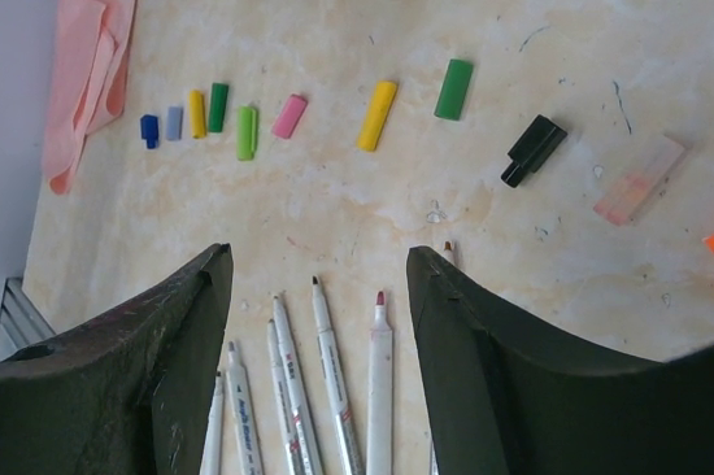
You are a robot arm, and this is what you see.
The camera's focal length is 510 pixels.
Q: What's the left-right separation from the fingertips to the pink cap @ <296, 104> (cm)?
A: left by 2.2
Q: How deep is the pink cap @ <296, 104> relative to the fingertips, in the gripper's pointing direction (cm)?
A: 18.4
